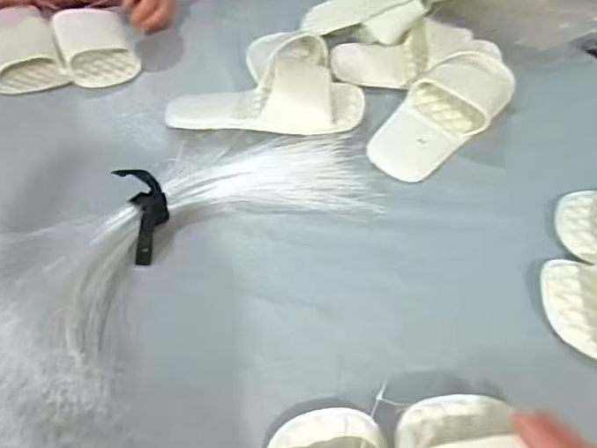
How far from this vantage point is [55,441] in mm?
400

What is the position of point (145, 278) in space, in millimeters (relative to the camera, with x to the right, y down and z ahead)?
(-140, 50, 497)

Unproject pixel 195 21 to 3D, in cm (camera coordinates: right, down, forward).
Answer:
(-15.9, -31.3, 83.8)

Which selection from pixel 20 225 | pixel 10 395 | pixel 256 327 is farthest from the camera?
pixel 20 225

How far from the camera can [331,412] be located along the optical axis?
0.41 m

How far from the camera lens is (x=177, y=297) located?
19.24 inches

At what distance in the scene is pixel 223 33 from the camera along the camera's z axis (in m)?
0.81

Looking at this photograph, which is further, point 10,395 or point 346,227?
point 346,227

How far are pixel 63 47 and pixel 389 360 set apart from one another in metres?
0.59

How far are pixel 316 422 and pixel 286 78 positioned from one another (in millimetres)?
381

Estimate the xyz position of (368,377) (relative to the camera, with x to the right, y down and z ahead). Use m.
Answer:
(0.058, 0.128, 0.450)

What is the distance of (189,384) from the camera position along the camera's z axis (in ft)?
1.44

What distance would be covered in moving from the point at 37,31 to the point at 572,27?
29.36 inches

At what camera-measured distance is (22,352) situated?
16.88 inches

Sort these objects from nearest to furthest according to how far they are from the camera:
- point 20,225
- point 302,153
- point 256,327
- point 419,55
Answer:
point 256,327 < point 20,225 < point 302,153 < point 419,55

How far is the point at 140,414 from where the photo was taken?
420 mm

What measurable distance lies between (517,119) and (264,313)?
21.56 inches

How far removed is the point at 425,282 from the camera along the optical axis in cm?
51.2

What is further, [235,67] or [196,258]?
[235,67]

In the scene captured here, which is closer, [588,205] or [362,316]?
[362,316]

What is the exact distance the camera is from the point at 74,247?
19.93 inches

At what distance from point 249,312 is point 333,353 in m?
0.08

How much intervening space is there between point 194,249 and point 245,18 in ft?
1.50
